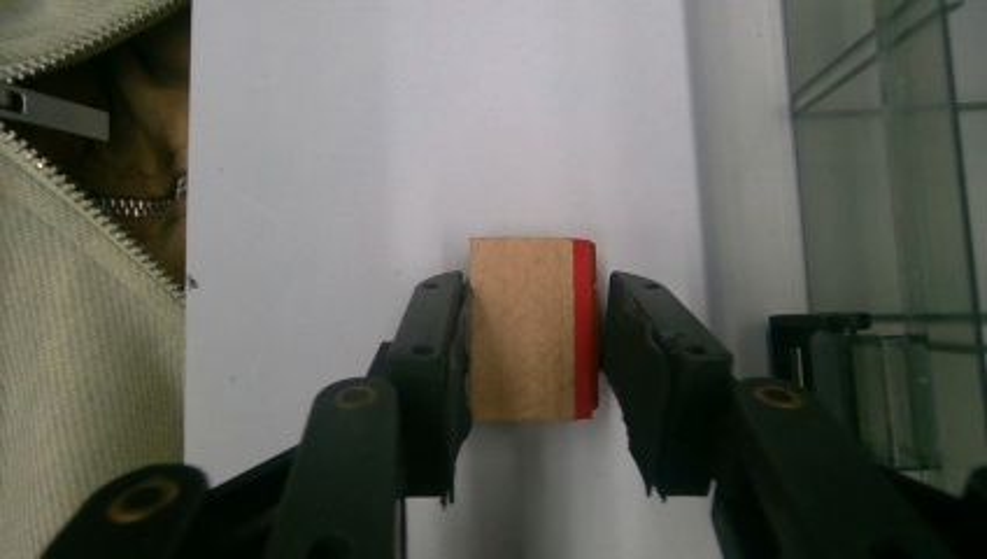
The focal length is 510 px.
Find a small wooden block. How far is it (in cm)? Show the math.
Position in the image: (531, 329)
Edges: (534, 238), (534, 420)
Apparent span = 420 - 238 = 182 px
Actual span ≈ 3.2 cm
Distance = focal length × actual span / apparent span = 510 × 3.2 / 182 = 9.0 cm
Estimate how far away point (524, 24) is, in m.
0.117
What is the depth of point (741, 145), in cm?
11.4
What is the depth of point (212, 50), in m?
0.118
